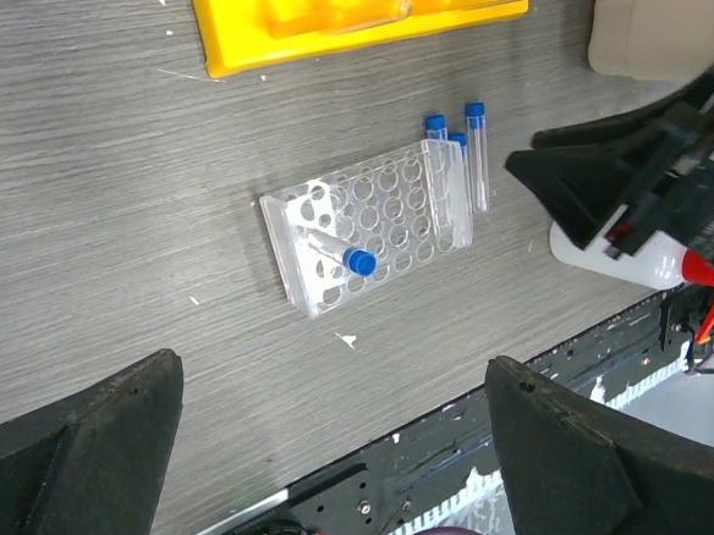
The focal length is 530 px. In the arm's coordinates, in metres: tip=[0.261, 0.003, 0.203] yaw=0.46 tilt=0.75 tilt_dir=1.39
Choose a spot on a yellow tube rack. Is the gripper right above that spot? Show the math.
Yellow tube rack: pixel (259, 33)
Going straight down, the gripper lands at: (177, 243)
Gap right in the image ≈ 0.050 m
Gap up in the image ≈ 0.114 m
Image right, in the arm's axes = (cos(yaw), sin(yaw)) = (cos(0.46), sin(0.46)) = (0.896, 0.444)
Image up, in the arm's axes = (-sin(yaw), cos(yaw)) = (-0.444, 0.896)
Move = gap right * image right + gap up * image up = 0.050 * (0.896, 0.444) + 0.114 * (-0.444, 0.896) = (-0.006, 0.124) m
Target = tip + move = (0.261, 0.003) + (-0.006, 0.124) = (0.255, 0.127) m
Length of the move = sqrt((-0.006)^2 + 0.124^2) = 0.124 m
Lined up (within 0.02 m)? 0.124 >= 0.02, so no
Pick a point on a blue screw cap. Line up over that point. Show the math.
Blue screw cap: pixel (361, 262)
Going straight down, the gripper lands at: (177, 243)
Gap right in the image ≈ 0.074 m
Gap up in the image ≈ -0.002 m
Image right, in the arm's axes = (cos(yaw), sin(yaw)) = (cos(0.46), sin(0.46)) = (0.896, 0.444)
Image up, in the arm's axes = (-sin(yaw), cos(yaw)) = (-0.444, 0.896)
Move = gap right * image right + gap up * image up = 0.074 * (0.896, 0.444) + (-0.002) * (-0.444, 0.896) = (0.067, 0.031) m
Target = tip + move = (0.261, 0.003) + (0.067, 0.031) = (0.328, 0.034) m
Length of the move = sqrt(0.067^2 + 0.031^2) = 0.074 m
Lined up before the move (within 0.02 m)? 0.074 >= 0.02, so no
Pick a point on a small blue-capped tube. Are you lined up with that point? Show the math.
Small blue-capped tube: pixel (476, 109)
Going straight down, the gripper lands at: (177, 243)
Gap right in the image ≈ 0.214 m
Gap up in the image ≈ 0.079 m
Image right, in the arm's axes = (cos(yaw), sin(yaw)) = (cos(0.46), sin(0.46)) = (0.896, 0.444)
Image up, in the arm's axes = (-sin(yaw), cos(yaw)) = (-0.444, 0.896)
Move = gap right * image right + gap up * image up = 0.214 * (0.896, 0.444) + 0.079 * (-0.444, 0.896) = (0.157, 0.166) m
Target = tip + move = (0.261, 0.003) + (0.157, 0.166) = (0.418, 0.169) m
Length of the move = sqrt(0.157^2 + 0.166^2) = 0.228 m
Lined up (within 0.02 m)? 0.228 >= 0.02, so no
